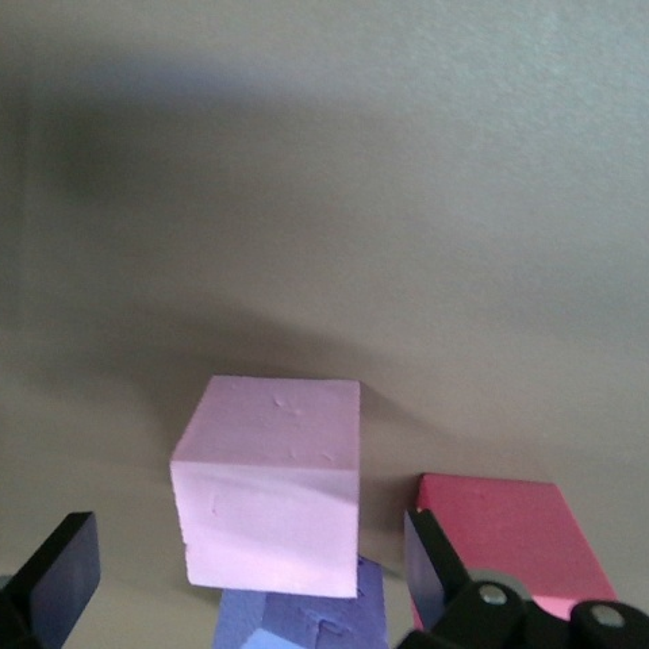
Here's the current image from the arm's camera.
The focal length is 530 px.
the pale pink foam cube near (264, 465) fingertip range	16 millimeters.
